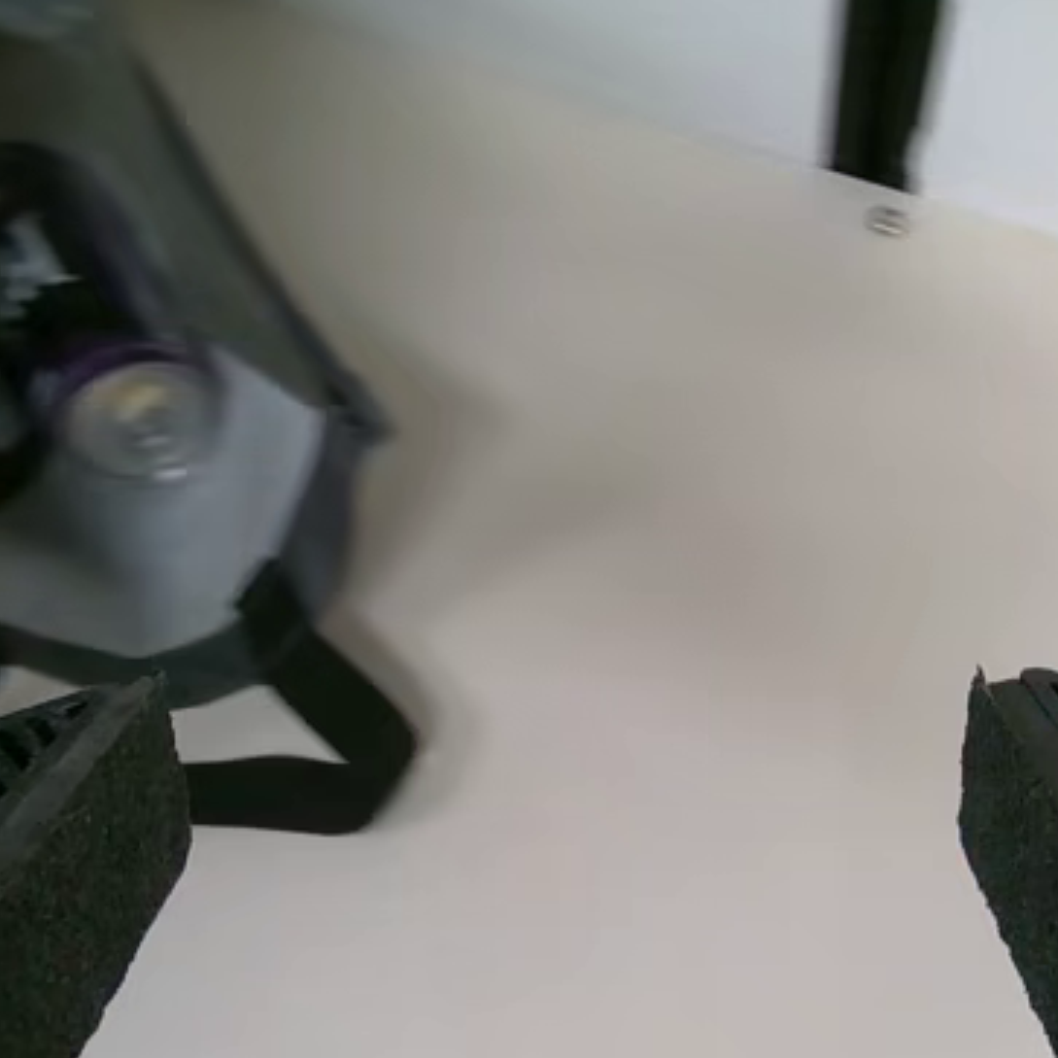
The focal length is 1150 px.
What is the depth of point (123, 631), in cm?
39.1
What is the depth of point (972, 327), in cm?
44.0
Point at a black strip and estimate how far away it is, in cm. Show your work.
Location: (890, 4)
Endpoints: (844, 51), (928, 65)
Apparent size = √((928 - 844)² + (65 - 51)²) = 85 px
Real size ≈ 3.1 cm
Distance from the camera = focal length · real size / apparent size = 1150 · 3.1 / 85 = 41.9 cm
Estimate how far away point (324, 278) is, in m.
0.466
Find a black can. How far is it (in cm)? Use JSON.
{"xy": [106, 354], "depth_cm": 37.6}
